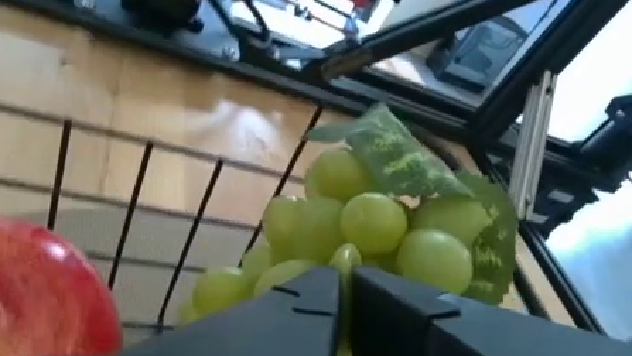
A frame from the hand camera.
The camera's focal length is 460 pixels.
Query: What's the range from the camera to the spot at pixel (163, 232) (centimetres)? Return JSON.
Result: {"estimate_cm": 25.1}
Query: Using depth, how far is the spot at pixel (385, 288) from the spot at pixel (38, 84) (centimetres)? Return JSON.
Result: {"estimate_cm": 29.8}
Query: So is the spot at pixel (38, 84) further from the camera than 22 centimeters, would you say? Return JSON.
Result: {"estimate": true}
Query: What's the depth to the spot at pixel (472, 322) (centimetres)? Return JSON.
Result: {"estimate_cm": 6.2}
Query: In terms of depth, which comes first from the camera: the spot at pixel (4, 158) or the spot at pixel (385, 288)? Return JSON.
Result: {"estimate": "spot at pixel (385, 288)"}
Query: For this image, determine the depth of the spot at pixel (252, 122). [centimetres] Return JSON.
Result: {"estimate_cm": 37.5}
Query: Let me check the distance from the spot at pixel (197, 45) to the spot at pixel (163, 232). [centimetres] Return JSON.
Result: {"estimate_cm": 18.5}
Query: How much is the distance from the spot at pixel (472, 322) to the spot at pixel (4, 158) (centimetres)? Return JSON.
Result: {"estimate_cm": 26.3}
